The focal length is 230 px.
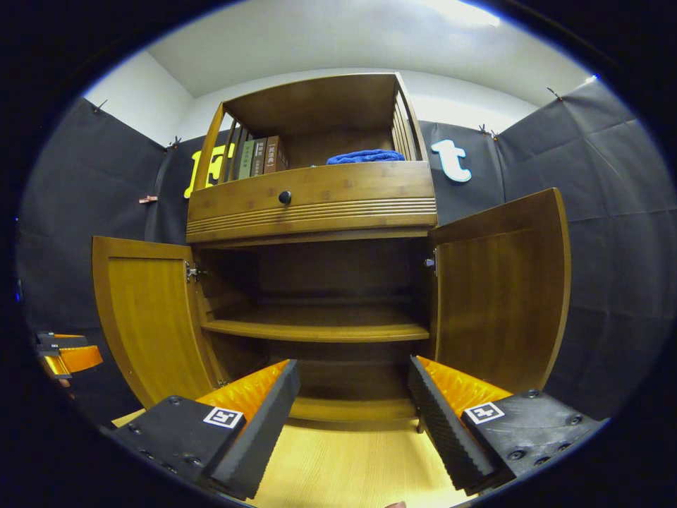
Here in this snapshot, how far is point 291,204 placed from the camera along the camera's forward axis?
41.9 cm

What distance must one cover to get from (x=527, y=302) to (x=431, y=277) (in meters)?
0.26

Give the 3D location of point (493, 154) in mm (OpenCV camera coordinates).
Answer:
(900, -678, 973)

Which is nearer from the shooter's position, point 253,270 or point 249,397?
point 249,397

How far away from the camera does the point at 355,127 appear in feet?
2.58

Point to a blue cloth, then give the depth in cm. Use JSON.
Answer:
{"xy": [365, 156], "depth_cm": 50.0}

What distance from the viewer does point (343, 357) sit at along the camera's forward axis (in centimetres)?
80.8

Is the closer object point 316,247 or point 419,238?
point 419,238

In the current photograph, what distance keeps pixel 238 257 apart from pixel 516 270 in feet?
2.28

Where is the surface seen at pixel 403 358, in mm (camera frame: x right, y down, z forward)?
(254, 471, 789)

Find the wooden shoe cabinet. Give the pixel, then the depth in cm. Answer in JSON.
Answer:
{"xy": [319, 198], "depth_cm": 41.4}

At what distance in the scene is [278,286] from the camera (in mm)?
788

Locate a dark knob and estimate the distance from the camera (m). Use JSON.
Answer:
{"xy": [284, 197], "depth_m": 0.403}

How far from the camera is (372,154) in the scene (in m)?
0.49

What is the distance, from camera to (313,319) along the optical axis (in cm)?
55.9

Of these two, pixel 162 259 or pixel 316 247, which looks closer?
pixel 162 259

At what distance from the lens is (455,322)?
12.09 inches

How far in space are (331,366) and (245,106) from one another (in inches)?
44.49

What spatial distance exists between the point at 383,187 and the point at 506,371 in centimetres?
38.6

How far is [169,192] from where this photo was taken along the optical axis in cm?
86.3
